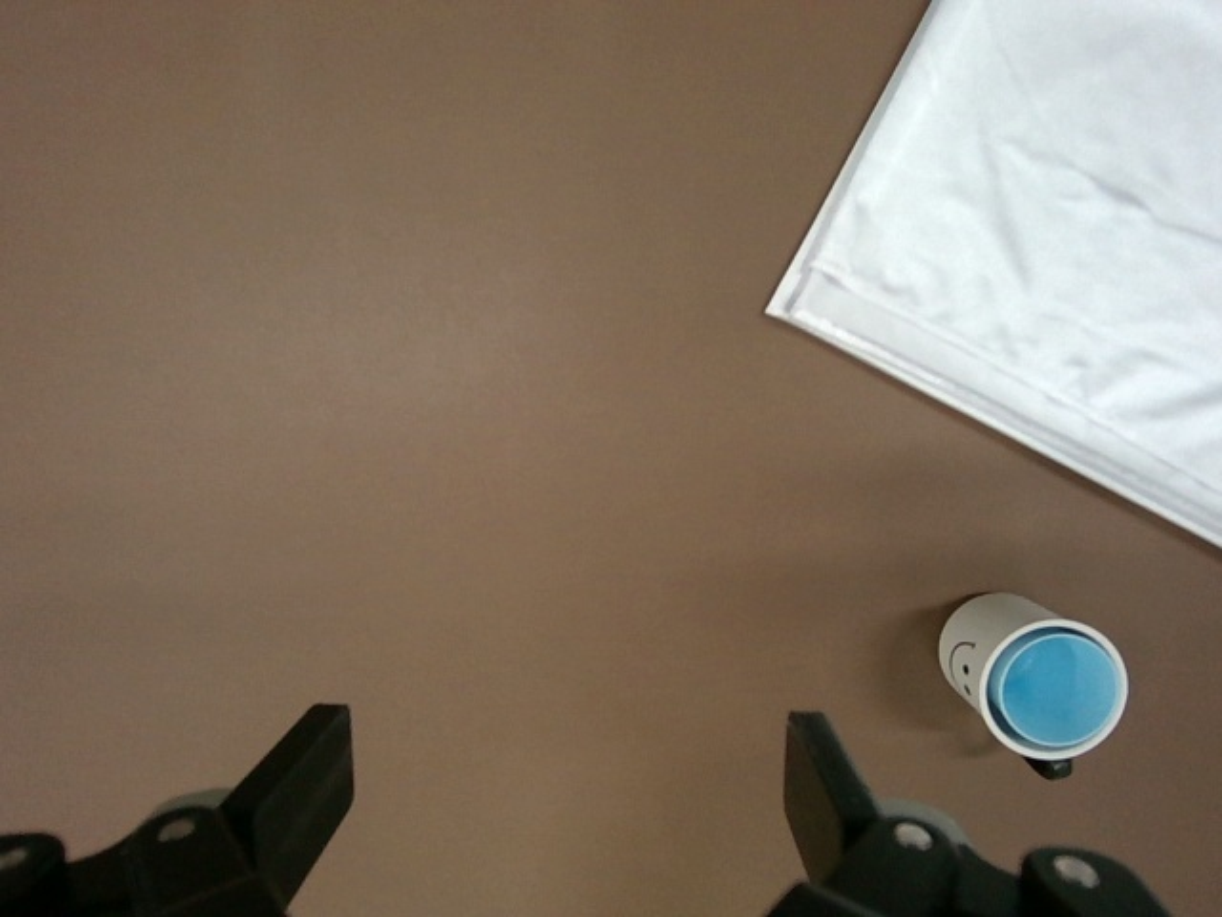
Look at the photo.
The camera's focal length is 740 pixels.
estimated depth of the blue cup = 19 inches
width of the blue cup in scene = 3 inches
